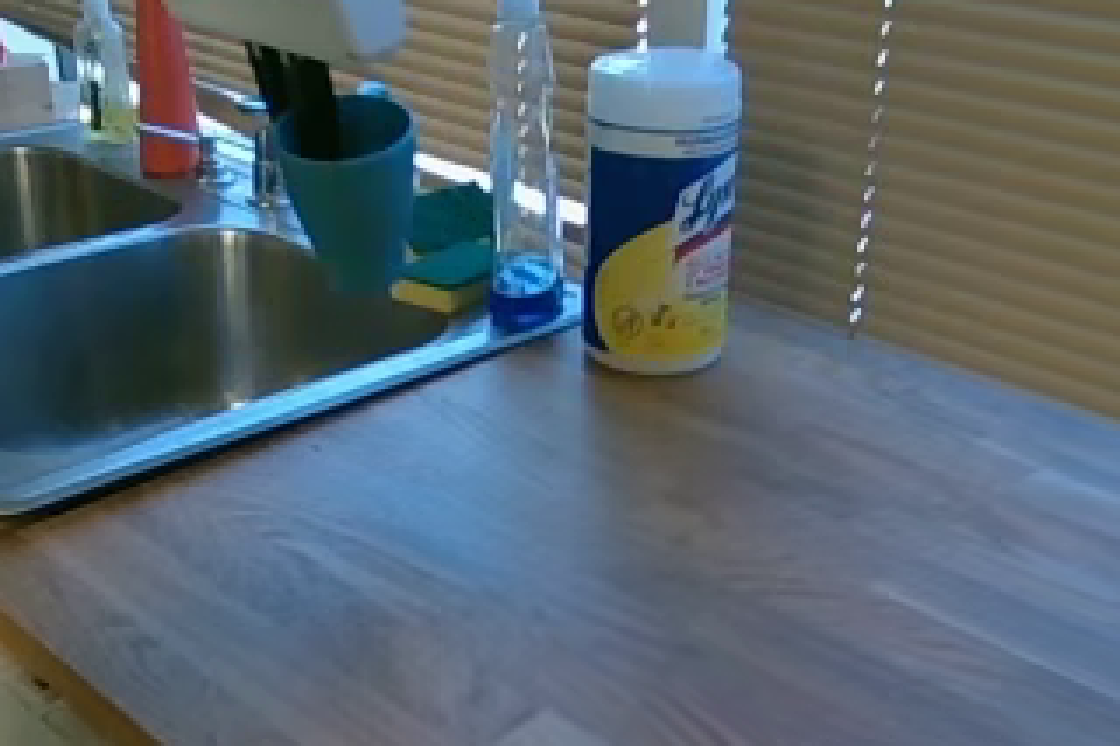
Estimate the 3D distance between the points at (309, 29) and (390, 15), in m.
0.050
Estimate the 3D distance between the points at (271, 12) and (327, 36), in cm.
5.1
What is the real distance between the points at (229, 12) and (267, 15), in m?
0.042
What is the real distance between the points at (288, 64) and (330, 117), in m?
0.040
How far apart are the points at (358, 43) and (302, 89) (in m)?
0.088
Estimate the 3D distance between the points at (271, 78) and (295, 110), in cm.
2.4
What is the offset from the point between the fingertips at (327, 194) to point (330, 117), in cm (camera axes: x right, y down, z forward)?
0.8, -3.4, -3.9
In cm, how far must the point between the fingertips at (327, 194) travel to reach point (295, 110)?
5.9
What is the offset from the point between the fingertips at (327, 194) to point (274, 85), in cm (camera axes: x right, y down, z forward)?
-2.4, -5.1, -4.3
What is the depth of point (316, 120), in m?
0.798
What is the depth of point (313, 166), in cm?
81.6
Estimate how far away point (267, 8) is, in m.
0.748
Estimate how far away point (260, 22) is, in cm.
76.0
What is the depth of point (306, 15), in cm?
72.3
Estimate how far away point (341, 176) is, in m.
0.833
